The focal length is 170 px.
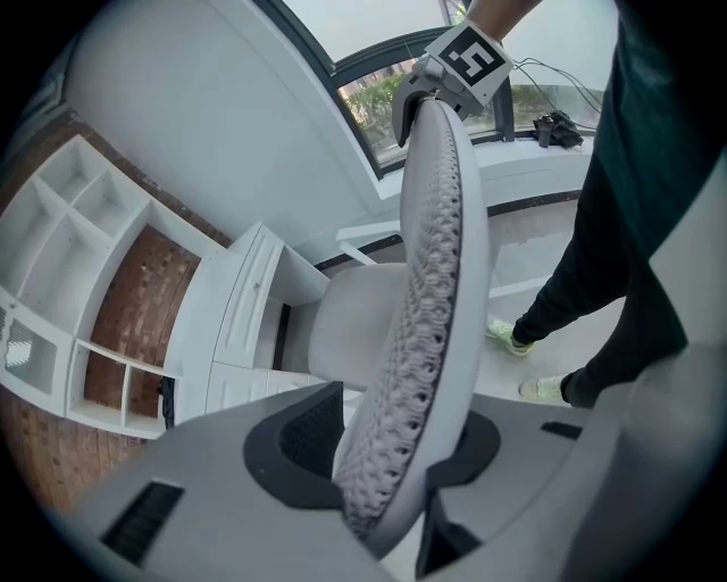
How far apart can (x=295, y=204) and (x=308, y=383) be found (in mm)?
1003

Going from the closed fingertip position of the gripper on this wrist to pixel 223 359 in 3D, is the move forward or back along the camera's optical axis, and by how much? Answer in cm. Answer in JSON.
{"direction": "forward", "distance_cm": 32.2}

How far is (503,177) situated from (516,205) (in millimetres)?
256

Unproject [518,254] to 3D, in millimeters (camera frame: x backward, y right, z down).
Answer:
(-799, 904, -227)

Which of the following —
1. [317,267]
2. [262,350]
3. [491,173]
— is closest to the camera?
[491,173]

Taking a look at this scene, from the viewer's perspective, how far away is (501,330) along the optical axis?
26.40 inches

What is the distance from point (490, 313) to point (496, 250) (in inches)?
15.70

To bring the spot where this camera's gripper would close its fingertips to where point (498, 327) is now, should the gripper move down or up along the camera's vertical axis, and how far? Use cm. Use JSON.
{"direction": "down", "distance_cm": 11.5}

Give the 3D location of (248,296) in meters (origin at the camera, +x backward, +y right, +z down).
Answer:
(-0.573, -0.444, 0.014)

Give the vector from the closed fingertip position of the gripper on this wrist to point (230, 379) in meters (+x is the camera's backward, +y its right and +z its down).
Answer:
(-0.322, -0.446, 0.227)

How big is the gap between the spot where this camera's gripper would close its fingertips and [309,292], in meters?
1.252

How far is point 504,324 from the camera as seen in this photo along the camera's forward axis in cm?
68.4

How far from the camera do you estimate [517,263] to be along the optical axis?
0.787 meters

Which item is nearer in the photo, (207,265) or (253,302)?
(253,302)

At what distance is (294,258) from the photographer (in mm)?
907

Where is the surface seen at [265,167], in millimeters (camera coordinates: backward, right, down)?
(-709, -530, -662)

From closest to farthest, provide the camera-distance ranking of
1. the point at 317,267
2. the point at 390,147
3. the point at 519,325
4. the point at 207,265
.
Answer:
the point at 519,325
the point at 207,265
the point at 390,147
the point at 317,267

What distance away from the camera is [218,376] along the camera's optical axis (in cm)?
40.2

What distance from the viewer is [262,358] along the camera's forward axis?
113.4 centimetres

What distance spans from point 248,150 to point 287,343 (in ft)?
4.437

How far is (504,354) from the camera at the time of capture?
2.168ft

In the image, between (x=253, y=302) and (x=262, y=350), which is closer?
(x=253, y=302)

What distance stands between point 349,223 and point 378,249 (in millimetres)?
334

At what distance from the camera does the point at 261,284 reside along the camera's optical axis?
2.094 feet

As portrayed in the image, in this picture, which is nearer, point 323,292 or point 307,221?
point 307,221

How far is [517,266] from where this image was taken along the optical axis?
781 mm

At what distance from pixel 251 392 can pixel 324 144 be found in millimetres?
1084
